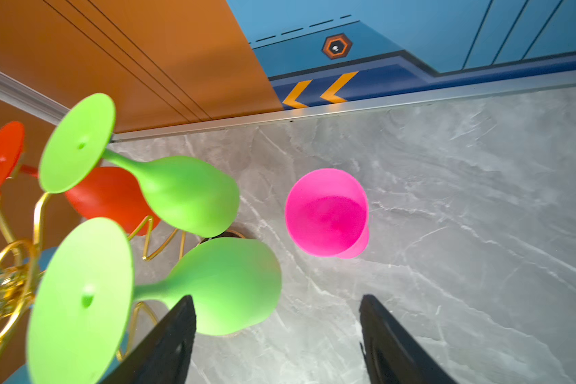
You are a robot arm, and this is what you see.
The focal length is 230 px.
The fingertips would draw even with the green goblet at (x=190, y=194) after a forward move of 5.5in.
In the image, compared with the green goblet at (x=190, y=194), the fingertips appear lower.
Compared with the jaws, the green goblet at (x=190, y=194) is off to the left.
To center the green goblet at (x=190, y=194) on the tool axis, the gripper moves 3.3in left and 1.3in down.
